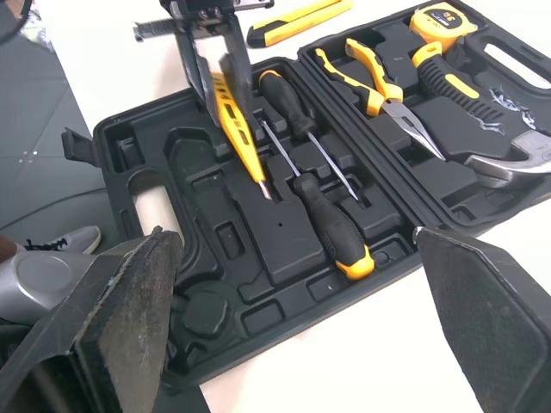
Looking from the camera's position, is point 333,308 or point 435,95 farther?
point 435,95

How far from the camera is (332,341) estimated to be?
0.211 metres

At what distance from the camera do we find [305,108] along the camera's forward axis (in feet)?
0.970

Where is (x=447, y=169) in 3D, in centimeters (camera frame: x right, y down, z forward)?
(12.4, -2.8, 24.2)

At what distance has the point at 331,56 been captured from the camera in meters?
0.333

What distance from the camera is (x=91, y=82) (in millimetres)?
371

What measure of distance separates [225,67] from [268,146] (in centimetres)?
7.6

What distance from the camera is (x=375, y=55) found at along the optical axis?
0.310 m

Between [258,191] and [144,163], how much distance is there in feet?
0.336

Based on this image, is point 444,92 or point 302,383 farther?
point 444,92

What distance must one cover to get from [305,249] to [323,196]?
1.67 inches

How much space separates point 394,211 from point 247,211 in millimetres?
103

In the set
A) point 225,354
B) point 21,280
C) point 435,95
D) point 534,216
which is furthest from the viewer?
point 21,280

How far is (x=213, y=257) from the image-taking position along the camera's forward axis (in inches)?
9.03

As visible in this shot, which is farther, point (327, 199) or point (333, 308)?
point (327, 199)

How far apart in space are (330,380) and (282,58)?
10.76 inches

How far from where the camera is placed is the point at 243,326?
0.692ft

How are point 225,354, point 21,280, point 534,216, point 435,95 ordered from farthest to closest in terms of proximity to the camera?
1. point 21,280
2. point 435,95
3. point 534,216
4. point 225,354

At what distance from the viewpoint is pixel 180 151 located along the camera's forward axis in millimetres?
291

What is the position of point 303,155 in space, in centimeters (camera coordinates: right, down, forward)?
(2.2, -4.2, 26.7)

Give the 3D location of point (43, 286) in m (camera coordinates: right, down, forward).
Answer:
(-0.269, 0.090, 0.386)

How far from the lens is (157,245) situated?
84 mm
